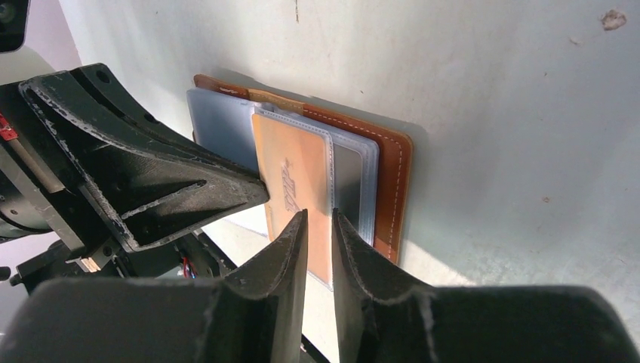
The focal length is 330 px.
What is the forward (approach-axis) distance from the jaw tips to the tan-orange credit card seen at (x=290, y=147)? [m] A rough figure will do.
0.03m
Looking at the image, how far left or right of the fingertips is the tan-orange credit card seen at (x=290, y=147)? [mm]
14mm to the left
